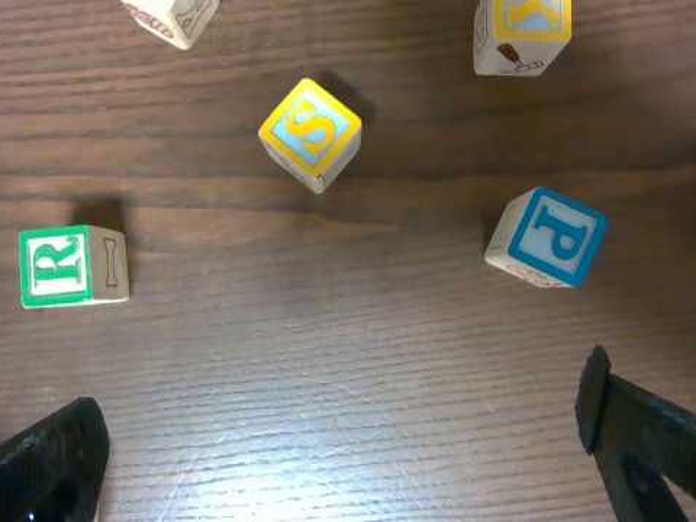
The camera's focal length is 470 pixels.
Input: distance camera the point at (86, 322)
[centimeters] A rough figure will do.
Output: approx. 20 centimeters
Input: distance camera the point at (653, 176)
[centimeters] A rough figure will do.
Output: approx. 21 centimeters
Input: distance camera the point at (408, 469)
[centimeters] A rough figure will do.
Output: approx. 20 centimeters
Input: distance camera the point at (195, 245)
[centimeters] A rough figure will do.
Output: approx. 21 centimeters
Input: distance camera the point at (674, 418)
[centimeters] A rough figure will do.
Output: approx. 7 centimeters
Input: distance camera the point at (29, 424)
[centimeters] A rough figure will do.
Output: approx. 20 centimeters
